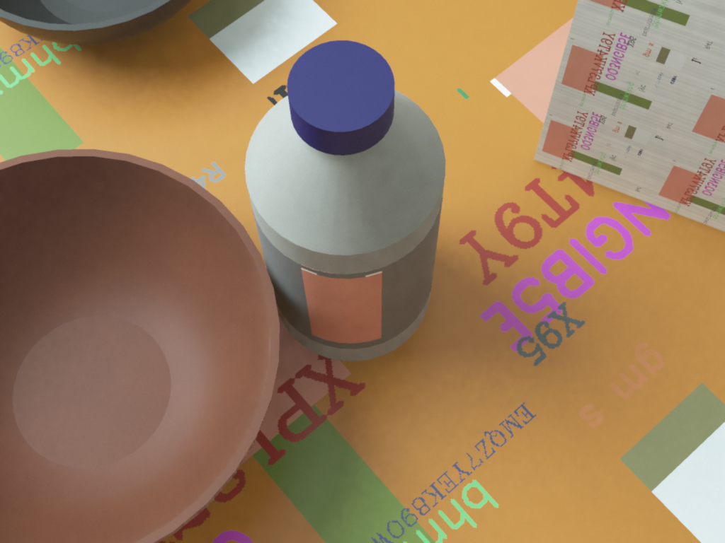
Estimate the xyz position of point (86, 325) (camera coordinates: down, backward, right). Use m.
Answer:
(0.021, -0.423, -0.109)

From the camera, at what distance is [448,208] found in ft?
1.462

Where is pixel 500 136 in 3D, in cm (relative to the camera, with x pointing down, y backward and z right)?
(-5.8, -45.9, 5.9)

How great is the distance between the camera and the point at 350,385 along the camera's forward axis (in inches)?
16.38

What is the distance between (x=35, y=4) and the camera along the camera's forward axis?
48.0 cm

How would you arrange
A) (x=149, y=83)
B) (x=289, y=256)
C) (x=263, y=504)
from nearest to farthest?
(x=289, y=256) → (x=263, y=504) → (x=149, y=83)

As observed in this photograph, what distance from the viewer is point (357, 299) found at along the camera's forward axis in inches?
14.15

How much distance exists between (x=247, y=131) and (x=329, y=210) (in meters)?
0.156

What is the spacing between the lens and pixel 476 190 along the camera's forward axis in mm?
449

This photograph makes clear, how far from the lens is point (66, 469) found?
0.400 metres

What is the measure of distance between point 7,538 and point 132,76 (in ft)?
0.681

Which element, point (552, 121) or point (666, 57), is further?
point (552, 121)

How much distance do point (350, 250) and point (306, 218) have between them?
0.016 metres

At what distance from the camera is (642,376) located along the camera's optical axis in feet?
1.365

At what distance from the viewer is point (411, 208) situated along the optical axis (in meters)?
0.325

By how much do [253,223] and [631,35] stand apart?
6.73 inches

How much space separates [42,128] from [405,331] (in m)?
0.185

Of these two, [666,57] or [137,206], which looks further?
[137,206]

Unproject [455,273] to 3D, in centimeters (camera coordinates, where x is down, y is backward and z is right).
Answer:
(0.1, -43.4, 3.8)

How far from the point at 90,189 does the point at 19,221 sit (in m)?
0.031

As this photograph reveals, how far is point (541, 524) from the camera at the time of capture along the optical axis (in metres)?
0.394

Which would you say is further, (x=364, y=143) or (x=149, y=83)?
(x=149, y=83)

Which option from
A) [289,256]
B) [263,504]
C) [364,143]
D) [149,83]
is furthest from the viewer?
[149,83]
